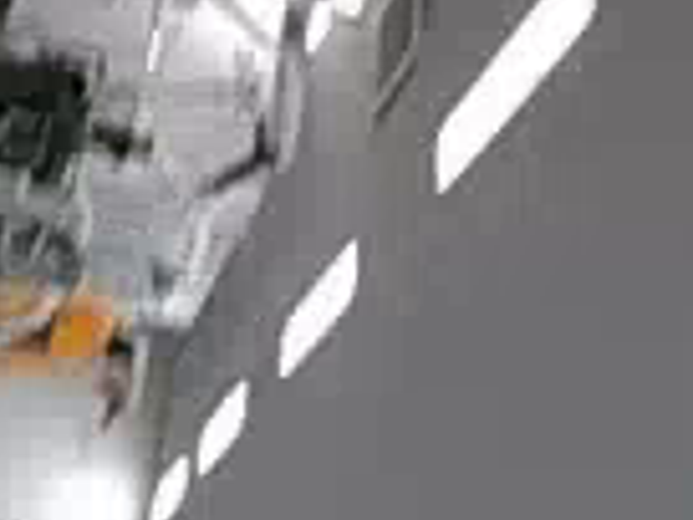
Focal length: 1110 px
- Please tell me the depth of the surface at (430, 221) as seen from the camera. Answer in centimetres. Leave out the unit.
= 481.3
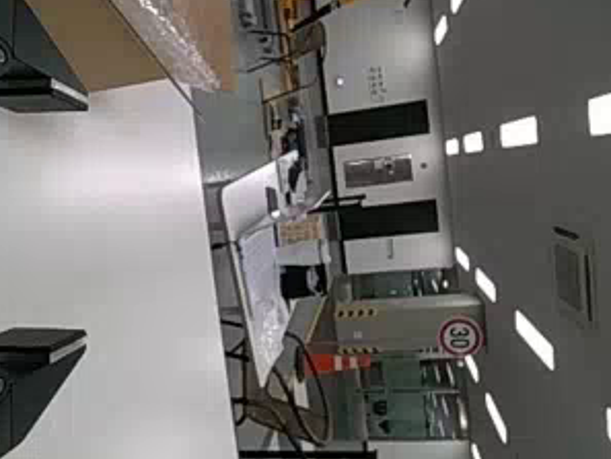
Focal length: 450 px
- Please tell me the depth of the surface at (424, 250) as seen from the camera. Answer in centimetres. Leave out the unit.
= 1049.6
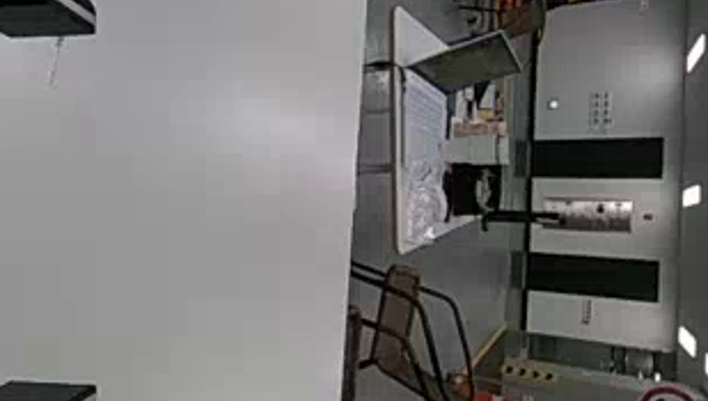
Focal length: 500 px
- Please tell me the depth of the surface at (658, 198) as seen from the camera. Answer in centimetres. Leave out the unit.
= 913.4
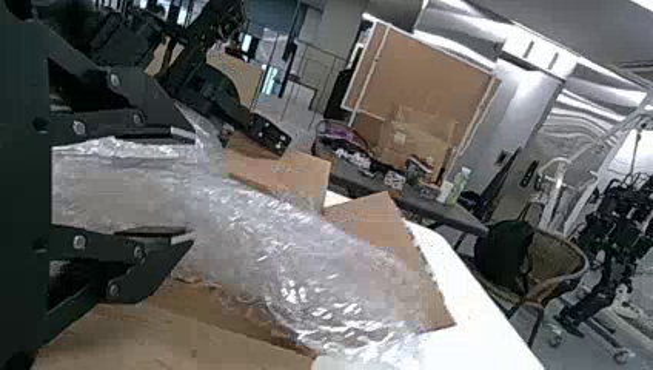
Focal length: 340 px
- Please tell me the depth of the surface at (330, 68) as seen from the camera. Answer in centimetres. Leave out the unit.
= 565.2
